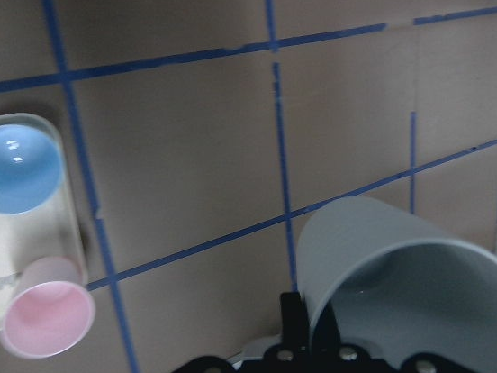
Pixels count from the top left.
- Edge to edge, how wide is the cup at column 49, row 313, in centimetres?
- Just about 7.6 cm.
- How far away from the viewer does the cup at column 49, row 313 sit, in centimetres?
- The cup at column 49, row 313 sits about 43.2 cm away.
